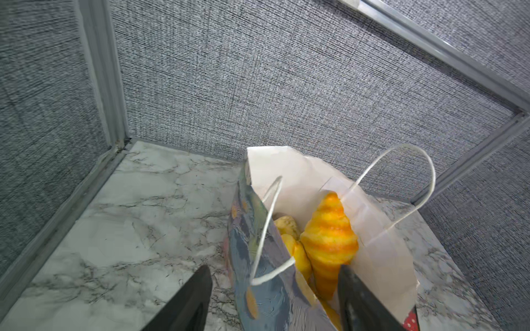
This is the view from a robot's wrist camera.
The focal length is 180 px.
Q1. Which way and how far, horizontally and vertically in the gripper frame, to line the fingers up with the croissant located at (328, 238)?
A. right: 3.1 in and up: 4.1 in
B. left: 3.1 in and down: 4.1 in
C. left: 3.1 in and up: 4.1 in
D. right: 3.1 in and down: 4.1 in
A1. D

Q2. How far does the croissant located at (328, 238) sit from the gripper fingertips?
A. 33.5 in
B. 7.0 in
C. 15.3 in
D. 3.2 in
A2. B

